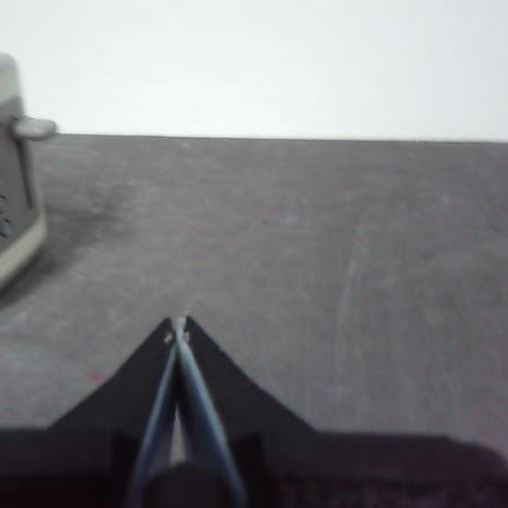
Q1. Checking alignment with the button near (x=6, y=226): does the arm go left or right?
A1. Left

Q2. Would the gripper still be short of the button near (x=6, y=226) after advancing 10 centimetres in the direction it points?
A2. Yep

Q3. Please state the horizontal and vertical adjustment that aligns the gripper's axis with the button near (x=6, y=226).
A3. 13.5 centimetres left / 7.2 centimetres down

